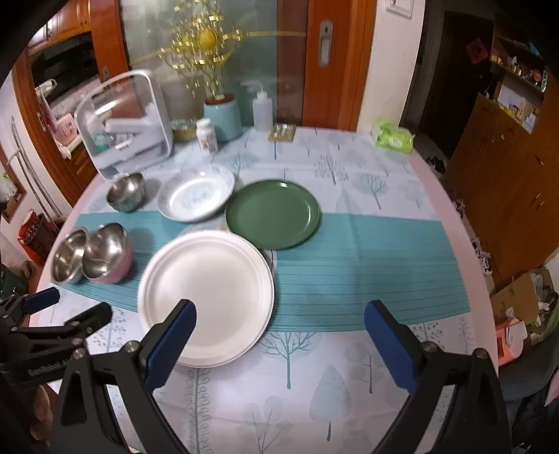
Find the true width of the green plate. Answer in cm.

To fit around the green plate, the fingers should spread 18.2 cm.

From the camera's point of view, is the green wipes pack or the green plate farther away?

Ranking the green plate and the green wipes pack by depth, the farther comes out as the green wipes pack.

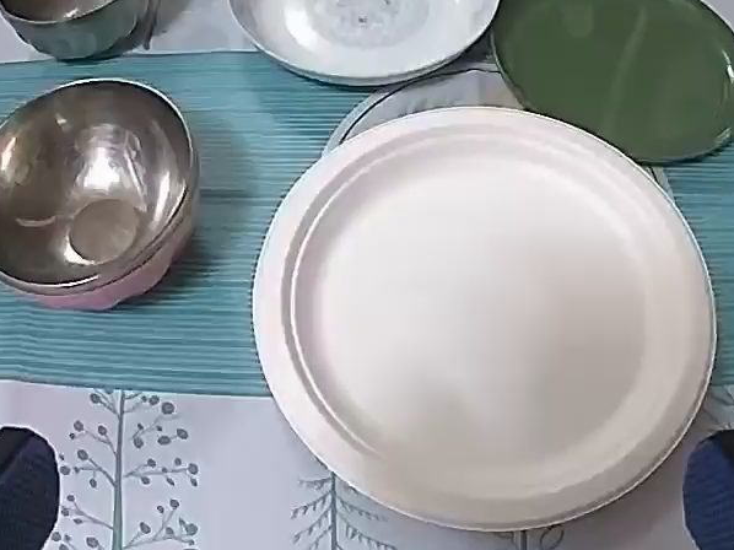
Find the true width of the big round white plate located at column 484, row 318. Answer in cm.

To fit around the big round white plate located at column 484, row 318, the fingers should spread 22.9 cm.

From the camera's point of view, is the glossy dark green plate located at column 620, row 59 or the big round white plate located at column 484, row 318 farther away?

Ranking the big round white plate located at column 484, row 318 and the glossy dark green plate located at column 620, row 59 by depth, the farther comes out as the glossy dark green plate.

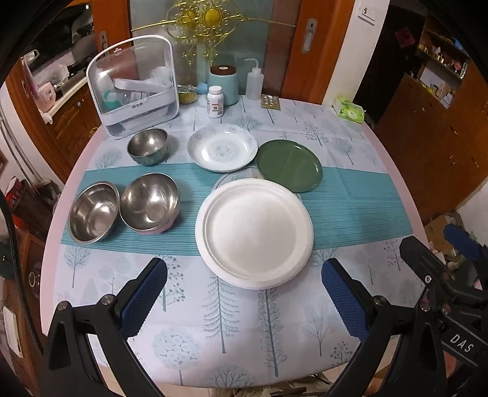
Find the true width of the white plate located at column 255, row 234. Answer in cm.

To fit around the white plate located at column 255, row 234, the fingers should spread 22.9 cm.

From the camera's point of view, is the white plate located at column 255, row 234 or the patterned plate located at column 226, row 180 farther away?

Ranking the patterned plate located at column 226, row 180 and the white plate located at column 255, row 234 by depth, the farther comes out as the patterned plate.

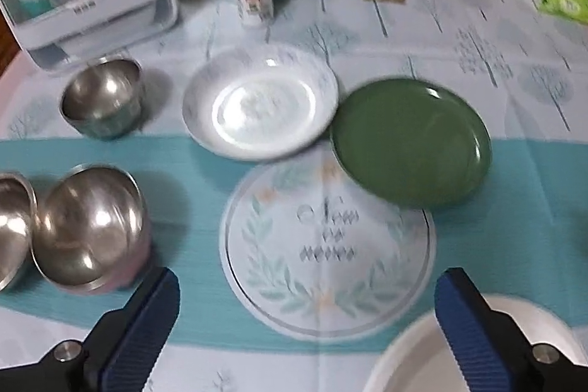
Find the true width of the pale deep plate located at column 262, row 103. Answer in cm.

To fit around the pale deep plate located at column 262, row 103, the fingers should spread 17.8 cm.

From the camera's point of view, is the round table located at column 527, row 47 or the green plate located at column 410, row 138 farther away?

Ranking the green plate located at column 410, row 138 and the round table by depth, the farther comes out as the round table.

